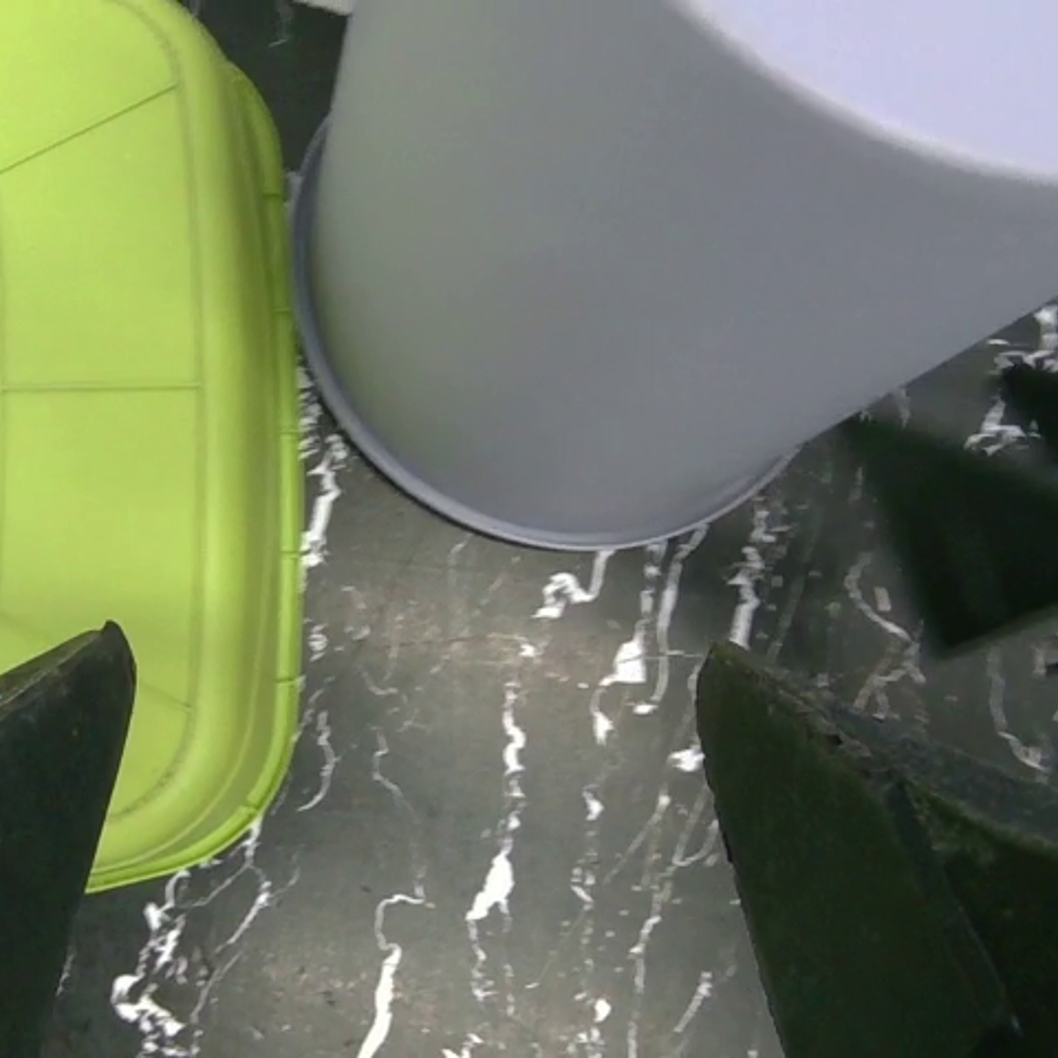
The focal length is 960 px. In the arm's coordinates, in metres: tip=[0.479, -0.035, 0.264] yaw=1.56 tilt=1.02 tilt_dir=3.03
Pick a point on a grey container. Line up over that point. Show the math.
Grey container: pixel (675, 214)
Spot straight below the gripper: (321, 664)
Offset right in the picture ≈ 0.051 m
Offset up in the picture ≈ 0.083 m
Picture right, in the arm's axes = (cos(yaw), sin(yaw)) = (cos(1.56), sin(1.56)) = (0.011, 1.000)
Picture up, in the arm's axes = (-sin(yaw), cos(yaw)) = (-1.000, 0.011)
Move = offset right × picture right + offset up × picture up = 0.051 × (0.011, 1.000) + 0.083 × (-1.000, 0.011) = (-0.082, 0.052) m
New position = tip + move = (0.479, -0.035) + (-0.082, 0.052) = (0.397, 0.017) m
Distance to move = √((-0.082)² + 0.052²) = 0.097 m
Lined up to begin with (within 0.02 m)? 0.097 ≥ 0.02, so no
